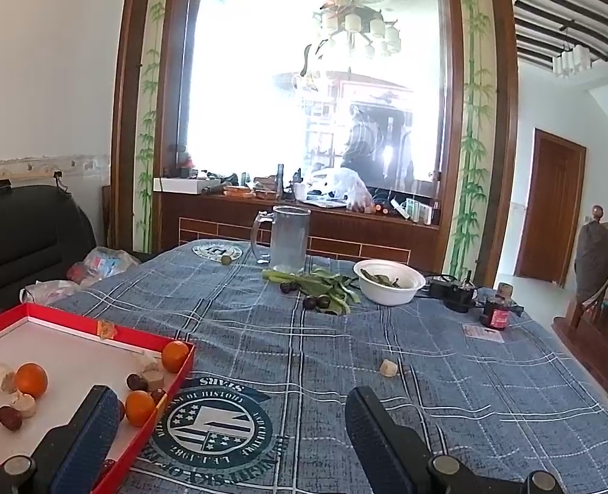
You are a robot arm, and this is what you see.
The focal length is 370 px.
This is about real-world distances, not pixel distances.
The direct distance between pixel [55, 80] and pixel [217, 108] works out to 0.78 m.
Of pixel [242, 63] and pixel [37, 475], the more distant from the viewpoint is pixel [242, 63].
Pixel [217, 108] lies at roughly 1.60 m from the camera.
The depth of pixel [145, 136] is 1.60 m.
